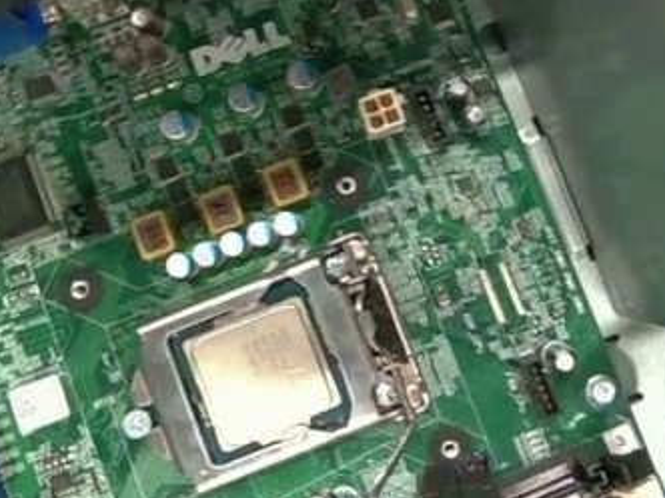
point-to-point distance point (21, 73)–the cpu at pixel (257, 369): 10.2 cm.
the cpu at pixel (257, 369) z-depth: 20.9 cm.
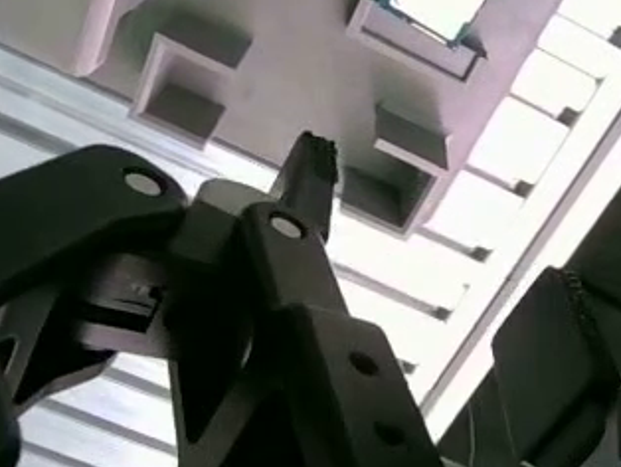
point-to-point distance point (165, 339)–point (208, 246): 1.4 cm.
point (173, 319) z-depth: 10.8 cm.
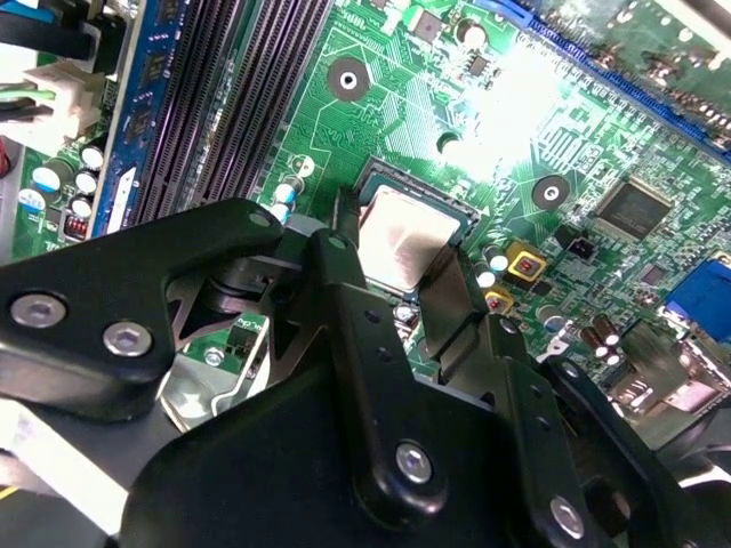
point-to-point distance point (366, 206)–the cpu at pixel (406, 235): 1.7 cm.
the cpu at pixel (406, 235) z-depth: 14.8 cm.
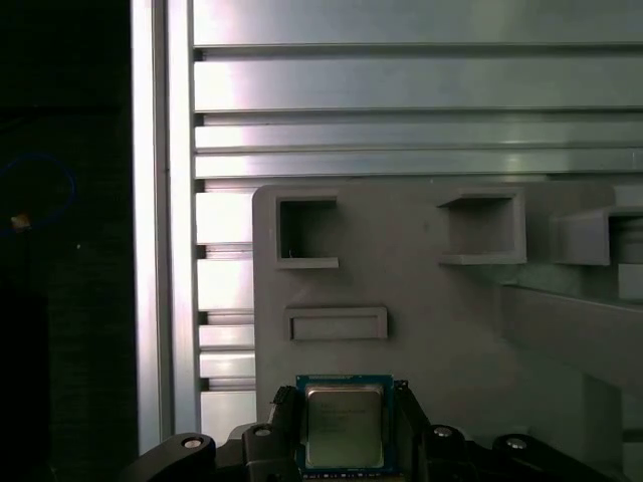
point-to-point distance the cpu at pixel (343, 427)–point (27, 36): 139.7 cm.
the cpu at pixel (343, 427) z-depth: 14.7 cm.
